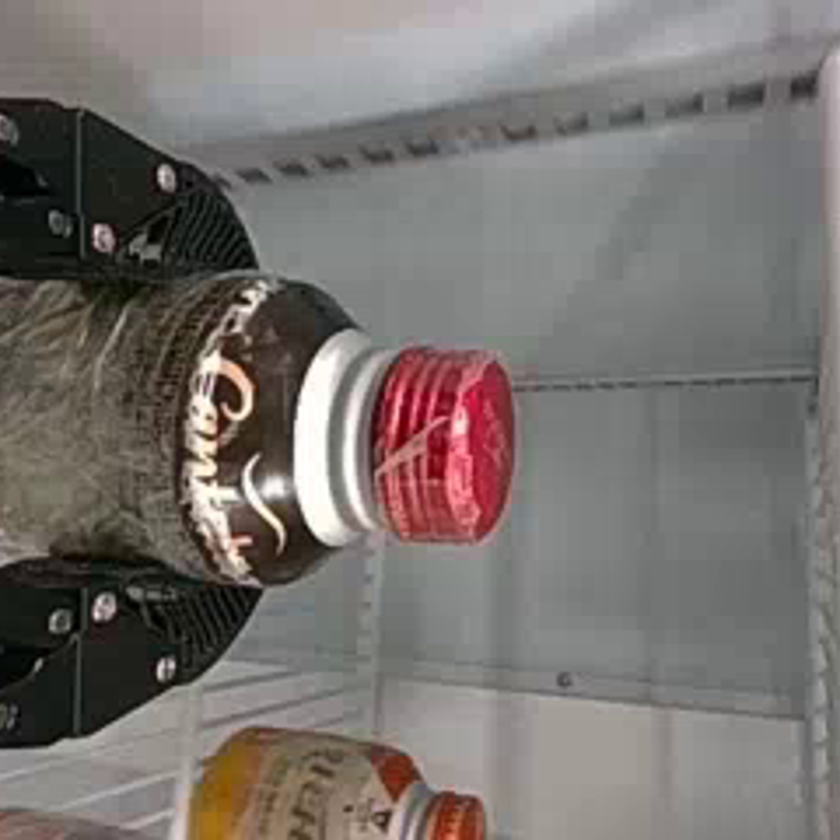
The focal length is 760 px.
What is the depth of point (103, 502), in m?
0.144
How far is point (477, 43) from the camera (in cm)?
16.9
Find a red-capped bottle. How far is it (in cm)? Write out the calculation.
Pixel: (180, 425)
Endpoints: (194, 281), (194, 575)
Apparent size = 575 - 281 = 294 px
Physical size: about 5.8 cm
Distance = focal length * physical size / apparent size = 760 * 5.8 / 294 = 15.0 cm
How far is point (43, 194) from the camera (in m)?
0.121
